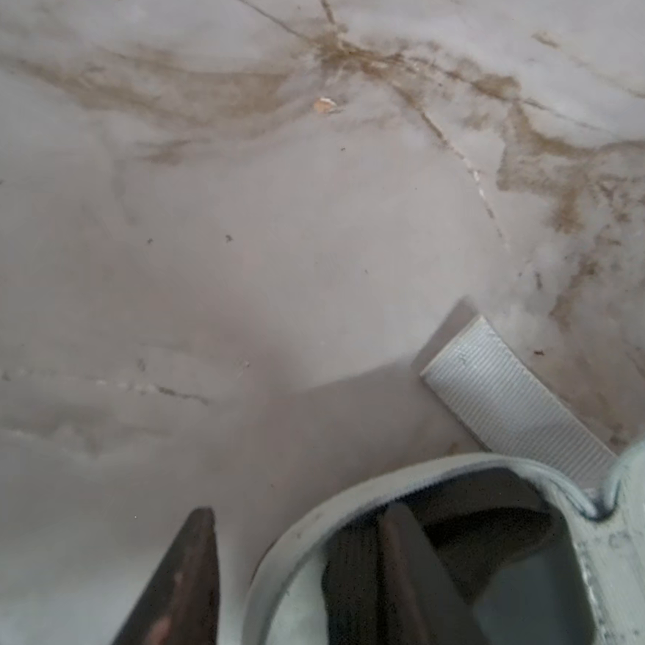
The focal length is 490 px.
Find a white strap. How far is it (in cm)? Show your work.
Location: (509, 397)
Edge pixels: (435, 332), (593, 496)
Apparent size = √((593 − 435)² + (496 − 332)²) = 228 px
Real size ≈ 5.7 cm
Distance = focal length × real size ÷ apparent size = 490 × 5.7 ÷ 228 = 12.2 cm
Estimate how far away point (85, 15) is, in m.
0.124
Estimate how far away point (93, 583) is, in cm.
11.2
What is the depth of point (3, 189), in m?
0.118
